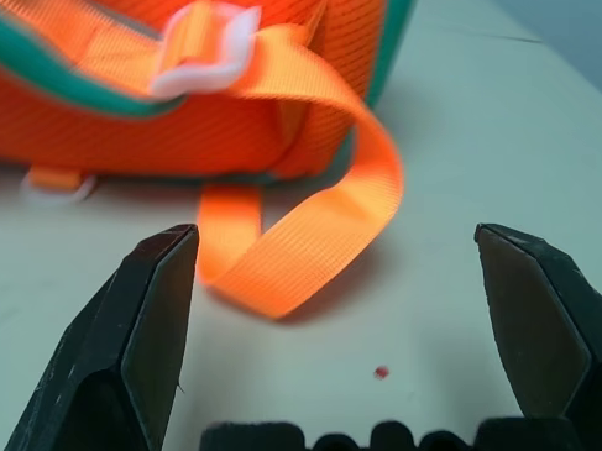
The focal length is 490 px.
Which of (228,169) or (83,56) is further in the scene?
(228,169)

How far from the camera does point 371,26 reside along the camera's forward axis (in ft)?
0.60

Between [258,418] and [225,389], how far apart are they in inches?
0.52

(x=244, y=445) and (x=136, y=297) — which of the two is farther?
(x=136, y=297)

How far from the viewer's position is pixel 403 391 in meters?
0.16

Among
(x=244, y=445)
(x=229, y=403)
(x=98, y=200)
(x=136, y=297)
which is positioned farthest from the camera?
(x=98, y=200)

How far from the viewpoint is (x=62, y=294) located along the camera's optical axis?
162 mm

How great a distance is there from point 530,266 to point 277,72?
9.6 centimetres

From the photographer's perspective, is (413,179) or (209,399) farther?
(413,179)

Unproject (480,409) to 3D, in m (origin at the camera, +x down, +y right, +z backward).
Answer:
(0.058, 0.057, -0.155)

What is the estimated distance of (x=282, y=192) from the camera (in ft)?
0.72

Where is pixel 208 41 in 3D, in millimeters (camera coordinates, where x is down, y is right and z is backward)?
(-57, -29, -149)

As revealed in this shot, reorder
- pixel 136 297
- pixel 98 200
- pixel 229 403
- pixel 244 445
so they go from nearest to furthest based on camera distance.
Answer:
pixel 244 445 → pixel 136 297 → pixel 229 403 → pixel 98 200

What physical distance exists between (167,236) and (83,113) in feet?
0.27

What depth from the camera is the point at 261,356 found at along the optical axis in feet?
0.51

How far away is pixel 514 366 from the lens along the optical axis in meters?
0.10

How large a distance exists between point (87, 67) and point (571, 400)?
14.9cm

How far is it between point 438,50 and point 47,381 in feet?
1.43

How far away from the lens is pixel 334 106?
18.7 cm

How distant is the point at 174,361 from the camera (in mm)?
103

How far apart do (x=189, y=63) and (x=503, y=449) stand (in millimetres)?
129

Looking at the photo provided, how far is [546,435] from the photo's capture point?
63 mm

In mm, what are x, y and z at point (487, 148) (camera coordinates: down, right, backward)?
(-47, 115, -299)
